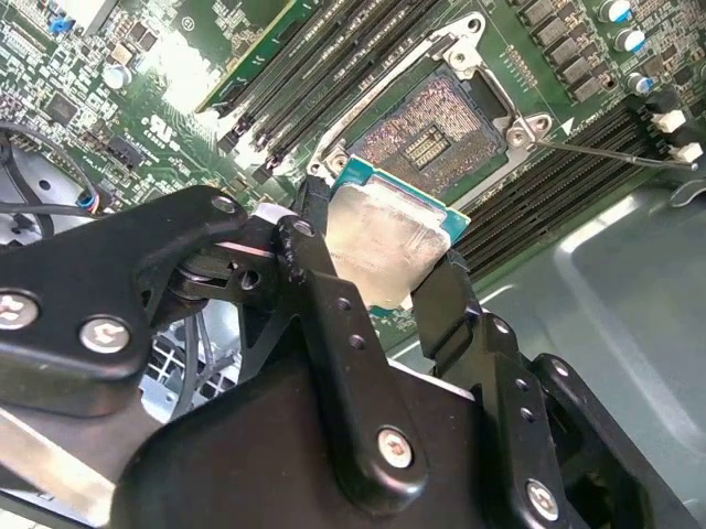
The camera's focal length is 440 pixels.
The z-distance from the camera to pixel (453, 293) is 0.13 meters.
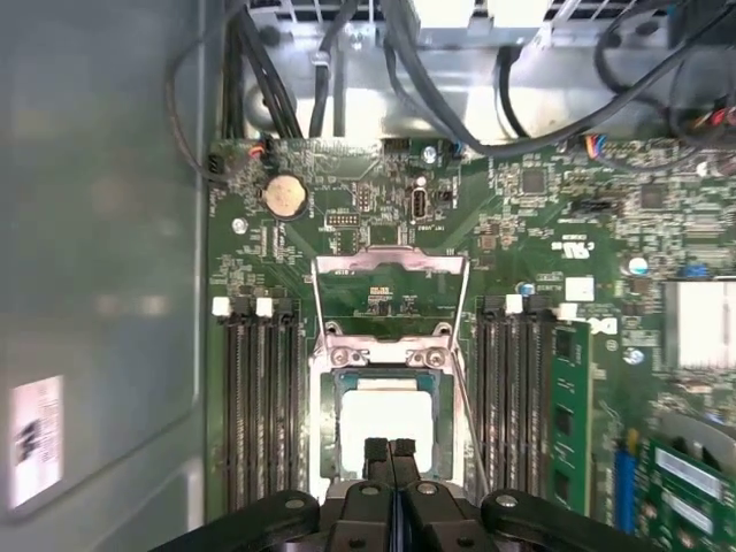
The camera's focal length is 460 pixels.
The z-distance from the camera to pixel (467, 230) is 0.23 meters.
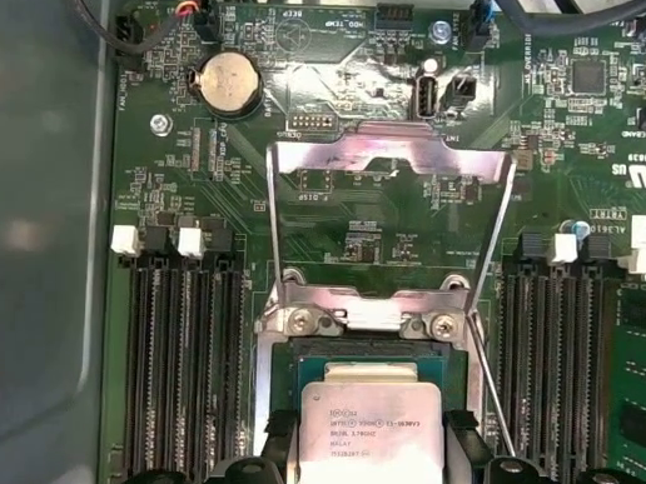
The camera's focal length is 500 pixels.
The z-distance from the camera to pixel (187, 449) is 0.17 meters.
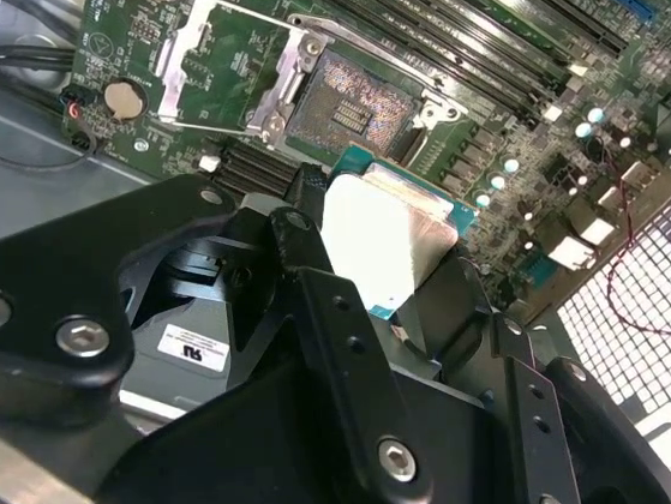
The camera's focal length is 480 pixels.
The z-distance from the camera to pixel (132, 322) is 0.09 meters.
